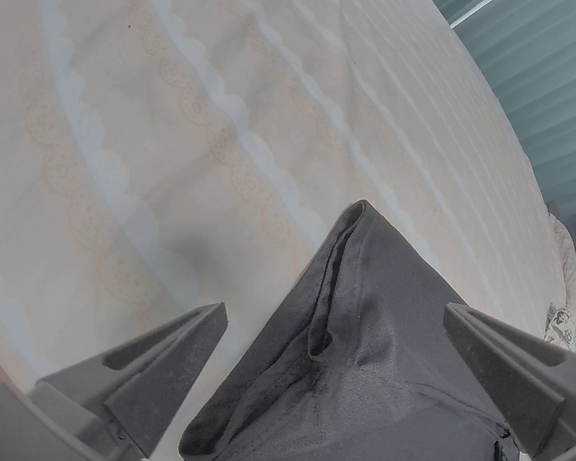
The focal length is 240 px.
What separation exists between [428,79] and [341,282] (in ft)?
1.27

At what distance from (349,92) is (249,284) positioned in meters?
0.18

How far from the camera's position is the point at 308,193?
153 mm

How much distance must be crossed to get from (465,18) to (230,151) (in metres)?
1.61

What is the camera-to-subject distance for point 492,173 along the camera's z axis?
376 millimetres

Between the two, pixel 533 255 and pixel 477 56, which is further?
pixel 477 56

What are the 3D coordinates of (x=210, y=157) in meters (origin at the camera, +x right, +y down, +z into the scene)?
(-0.043, -0.038, 0.126)

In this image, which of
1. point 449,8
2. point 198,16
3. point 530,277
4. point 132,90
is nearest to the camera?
point 132,90

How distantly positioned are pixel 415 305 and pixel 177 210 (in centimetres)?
17.1

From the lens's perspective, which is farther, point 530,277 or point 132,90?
point 530,277

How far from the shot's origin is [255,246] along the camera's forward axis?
0.13 metres

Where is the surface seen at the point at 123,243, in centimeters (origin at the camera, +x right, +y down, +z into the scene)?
(-7.5, 0.8, 10.1)

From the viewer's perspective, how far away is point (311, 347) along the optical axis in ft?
0.42

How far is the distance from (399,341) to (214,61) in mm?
230

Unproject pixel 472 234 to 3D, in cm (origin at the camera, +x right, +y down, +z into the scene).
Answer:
(24.3, 1.3, 26.2)

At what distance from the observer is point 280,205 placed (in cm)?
14.2

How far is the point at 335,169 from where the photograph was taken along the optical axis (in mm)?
167

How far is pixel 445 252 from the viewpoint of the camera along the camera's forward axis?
0.22 m

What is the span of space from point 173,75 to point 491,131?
739 mm

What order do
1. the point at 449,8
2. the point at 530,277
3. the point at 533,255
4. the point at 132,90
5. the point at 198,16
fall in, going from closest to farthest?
the point at 132,90 → the point at 198,16 → the point at 530,277 → the point at 533,255 → the point at 449,8

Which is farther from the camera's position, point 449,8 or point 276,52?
point 449,8

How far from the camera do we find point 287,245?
14.0 centimetres

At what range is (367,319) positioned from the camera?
0.464 ft
